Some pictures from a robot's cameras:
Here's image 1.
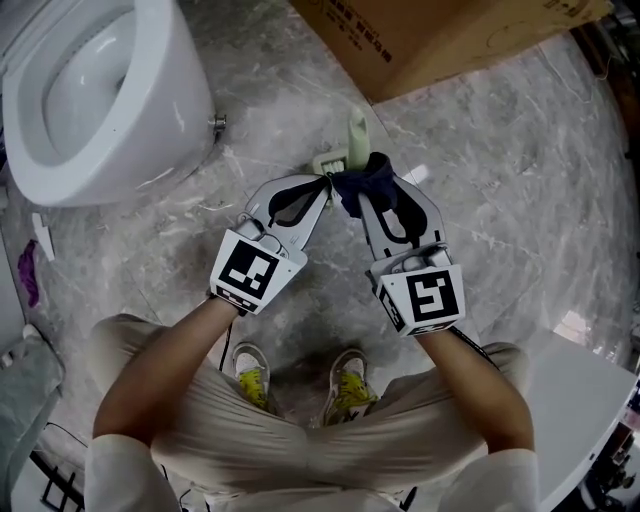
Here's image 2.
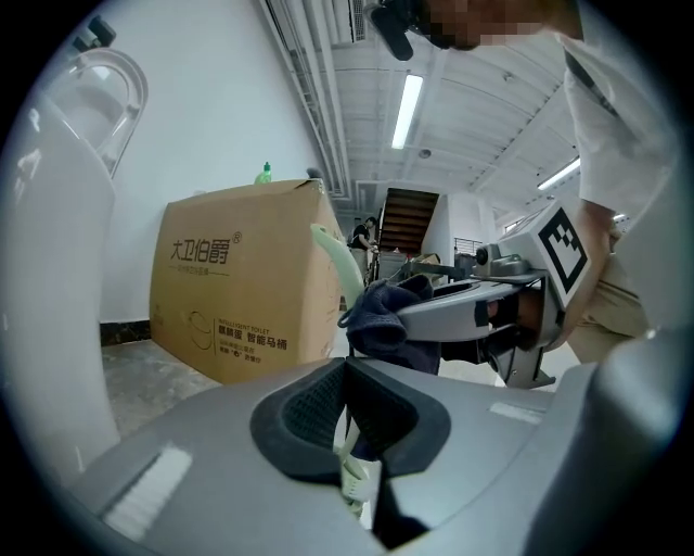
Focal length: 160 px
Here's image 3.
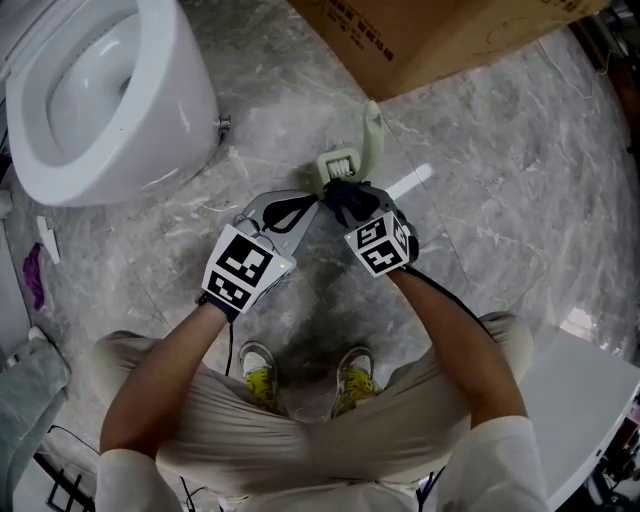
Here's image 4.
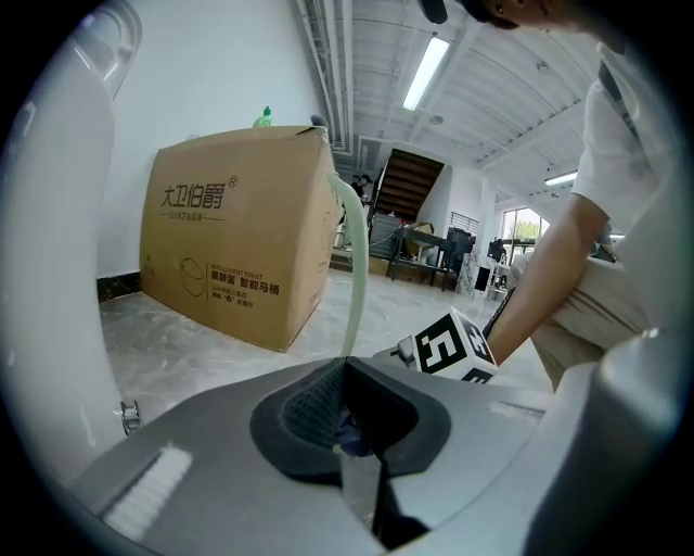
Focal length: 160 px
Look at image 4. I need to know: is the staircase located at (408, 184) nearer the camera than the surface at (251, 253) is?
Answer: No.
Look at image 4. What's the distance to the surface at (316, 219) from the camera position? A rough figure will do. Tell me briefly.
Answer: Maybe 46 cm.
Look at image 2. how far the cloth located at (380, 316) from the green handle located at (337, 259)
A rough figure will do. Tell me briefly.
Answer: Around 6 cm, point to point.
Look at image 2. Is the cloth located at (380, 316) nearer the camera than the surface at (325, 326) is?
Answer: Yes.
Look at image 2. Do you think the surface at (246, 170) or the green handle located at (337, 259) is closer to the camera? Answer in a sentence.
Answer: The green handle located at (337, 259) sits closer.
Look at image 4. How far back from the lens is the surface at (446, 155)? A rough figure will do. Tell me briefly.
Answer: 263 cm.
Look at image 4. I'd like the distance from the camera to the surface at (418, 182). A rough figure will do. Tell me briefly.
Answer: Roughly 364 cm.
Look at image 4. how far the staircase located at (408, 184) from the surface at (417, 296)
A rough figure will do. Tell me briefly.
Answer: Best guess: 340 cm.
